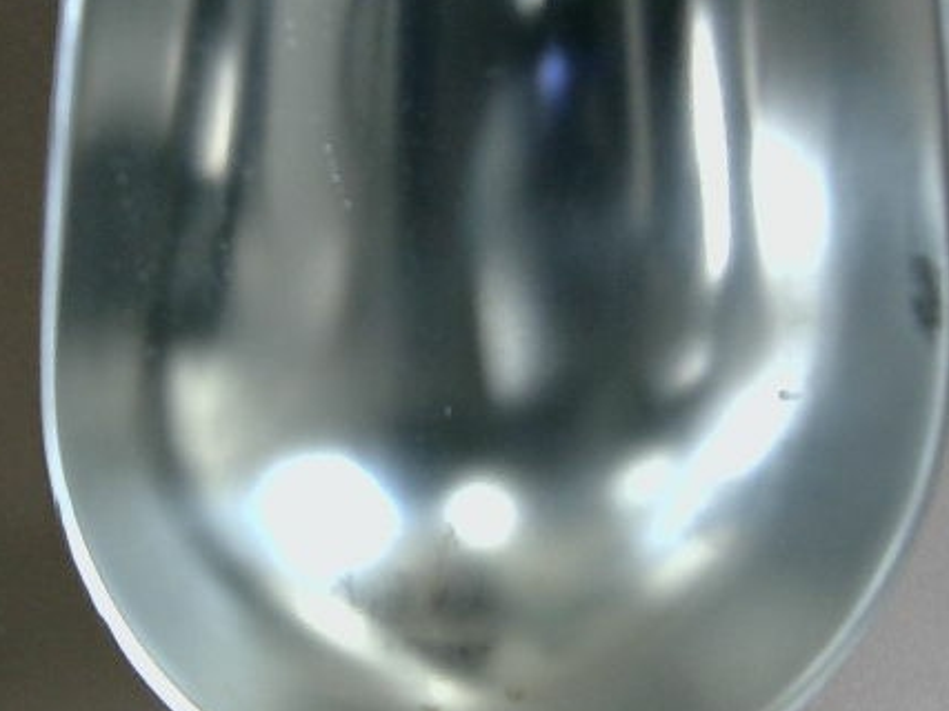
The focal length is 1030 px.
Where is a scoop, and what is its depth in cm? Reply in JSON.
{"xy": [501, 263], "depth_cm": 12.9}
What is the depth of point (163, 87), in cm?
12.0
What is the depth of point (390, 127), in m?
0.125
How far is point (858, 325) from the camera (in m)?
0.135
